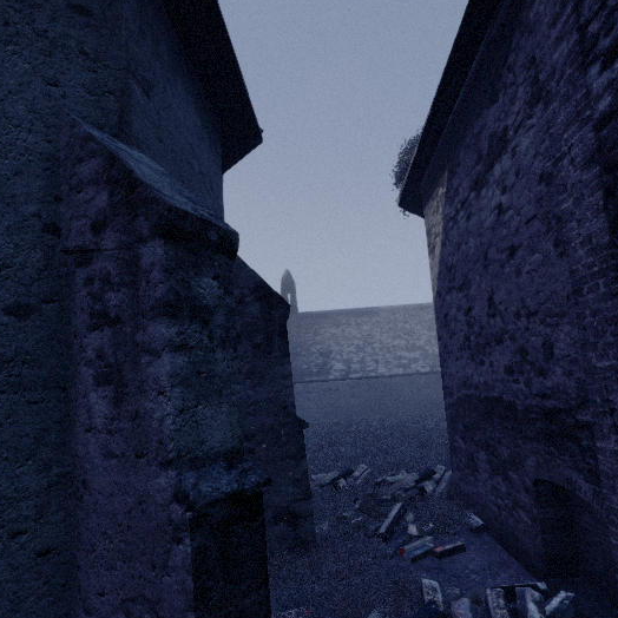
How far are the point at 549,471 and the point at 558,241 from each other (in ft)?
8.84

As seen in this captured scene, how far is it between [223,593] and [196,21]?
591 centimetres

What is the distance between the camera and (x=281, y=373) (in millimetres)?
5809

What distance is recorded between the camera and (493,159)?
524 centimetres

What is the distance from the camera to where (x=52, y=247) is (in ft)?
9.93

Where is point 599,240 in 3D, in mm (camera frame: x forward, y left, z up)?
(2347, -1841, 427)

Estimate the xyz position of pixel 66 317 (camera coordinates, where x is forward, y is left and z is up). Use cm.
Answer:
(297, 185, -8)

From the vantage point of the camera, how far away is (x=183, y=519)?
217 cm

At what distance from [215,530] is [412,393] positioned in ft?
85.6

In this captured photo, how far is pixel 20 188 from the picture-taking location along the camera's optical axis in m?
2.99

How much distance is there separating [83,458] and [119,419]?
52cm

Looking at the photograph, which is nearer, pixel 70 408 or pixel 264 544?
pixel 264 544

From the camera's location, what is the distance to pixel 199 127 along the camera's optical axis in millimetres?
5698

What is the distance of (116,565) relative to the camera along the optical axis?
242 centimetres

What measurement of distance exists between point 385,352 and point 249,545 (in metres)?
27.4

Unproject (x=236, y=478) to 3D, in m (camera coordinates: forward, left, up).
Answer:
(2.44, 0.48, -1.13)

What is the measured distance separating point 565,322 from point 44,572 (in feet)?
16.4

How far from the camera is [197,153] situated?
18.0 feet

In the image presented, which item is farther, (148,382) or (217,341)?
(217,341)

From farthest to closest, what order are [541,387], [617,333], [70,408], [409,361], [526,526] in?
[409,361]
[526,526]
[541,387]
[70,408]
[617,333]

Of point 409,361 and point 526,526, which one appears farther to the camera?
point 409,361

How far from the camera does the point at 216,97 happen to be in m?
6.17

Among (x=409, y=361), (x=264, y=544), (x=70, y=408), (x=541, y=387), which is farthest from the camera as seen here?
(x=409, y=361)
